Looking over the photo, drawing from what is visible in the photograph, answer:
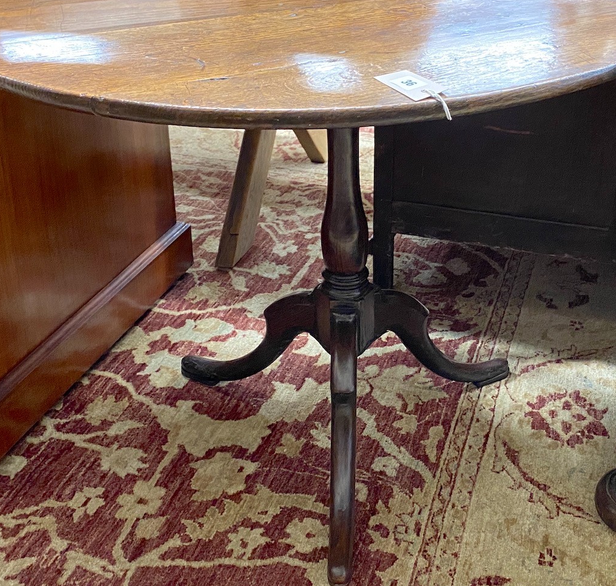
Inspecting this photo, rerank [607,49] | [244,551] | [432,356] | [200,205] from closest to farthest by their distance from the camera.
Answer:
[607,49] < [244,551] < [432,356] < [200,205]

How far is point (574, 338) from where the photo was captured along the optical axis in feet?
5.75

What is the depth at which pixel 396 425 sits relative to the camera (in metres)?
1.52

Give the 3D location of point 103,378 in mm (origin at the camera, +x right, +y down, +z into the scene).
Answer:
(-391, 162, 1681)

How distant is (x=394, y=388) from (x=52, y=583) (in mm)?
679

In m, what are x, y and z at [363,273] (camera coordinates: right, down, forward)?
(0.09, -0.03, 1.39)

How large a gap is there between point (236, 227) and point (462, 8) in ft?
3.47

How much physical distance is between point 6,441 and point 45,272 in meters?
0.29

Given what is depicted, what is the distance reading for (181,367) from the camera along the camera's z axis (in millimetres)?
1691

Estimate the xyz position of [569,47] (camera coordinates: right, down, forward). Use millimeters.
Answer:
(276, -259, 896)

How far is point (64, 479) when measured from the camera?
4.70 feet

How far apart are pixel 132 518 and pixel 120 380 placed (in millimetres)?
381

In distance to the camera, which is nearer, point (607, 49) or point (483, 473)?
point (607, 49)

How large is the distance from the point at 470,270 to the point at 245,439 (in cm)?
77

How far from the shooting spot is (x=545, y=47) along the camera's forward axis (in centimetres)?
90

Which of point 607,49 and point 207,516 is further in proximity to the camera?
point 207,516

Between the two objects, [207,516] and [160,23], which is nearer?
[160,23]

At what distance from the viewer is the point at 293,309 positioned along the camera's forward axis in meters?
1.51

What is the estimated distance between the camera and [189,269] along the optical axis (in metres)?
2.06

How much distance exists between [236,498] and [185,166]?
1.46 meters

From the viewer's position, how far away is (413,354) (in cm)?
157

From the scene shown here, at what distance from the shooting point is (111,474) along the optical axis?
56.5 inches

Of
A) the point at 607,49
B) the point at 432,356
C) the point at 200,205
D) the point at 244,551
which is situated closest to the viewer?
the point at 607,49
